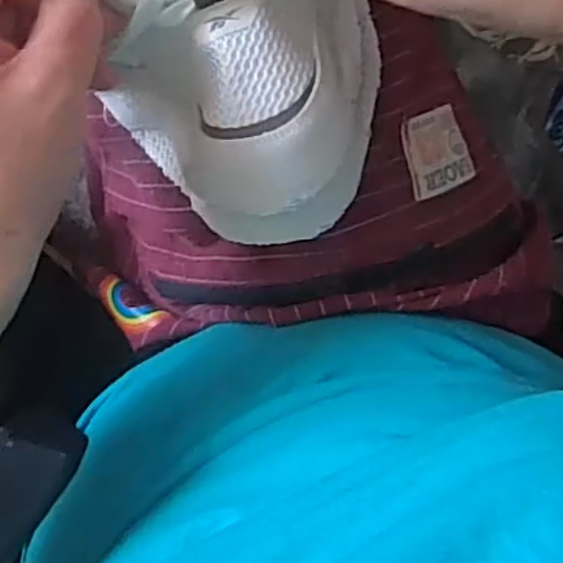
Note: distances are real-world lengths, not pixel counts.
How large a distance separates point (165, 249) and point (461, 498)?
216 millimetres

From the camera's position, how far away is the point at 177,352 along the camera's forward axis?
38.8cm

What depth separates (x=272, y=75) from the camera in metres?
0.305

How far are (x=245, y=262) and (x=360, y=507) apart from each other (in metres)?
0.159

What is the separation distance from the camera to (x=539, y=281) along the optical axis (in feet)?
1.338

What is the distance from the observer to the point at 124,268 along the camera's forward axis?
446mm

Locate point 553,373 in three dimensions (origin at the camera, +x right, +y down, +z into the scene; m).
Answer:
(0.131, 0.043, 0.380)

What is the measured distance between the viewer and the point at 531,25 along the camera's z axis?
0.248m

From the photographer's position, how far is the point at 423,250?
0.375 meters

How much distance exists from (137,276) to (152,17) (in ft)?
0.591

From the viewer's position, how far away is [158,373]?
1.260 ft

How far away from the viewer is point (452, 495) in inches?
9.36

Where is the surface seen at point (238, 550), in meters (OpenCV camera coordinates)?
(-0.013, 0.085, 0.257)

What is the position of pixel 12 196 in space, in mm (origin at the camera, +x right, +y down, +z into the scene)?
(-88, -28, 254)

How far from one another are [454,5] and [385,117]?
11.2cm

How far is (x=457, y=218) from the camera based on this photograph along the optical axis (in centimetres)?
38.3

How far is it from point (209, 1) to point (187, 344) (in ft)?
0.551
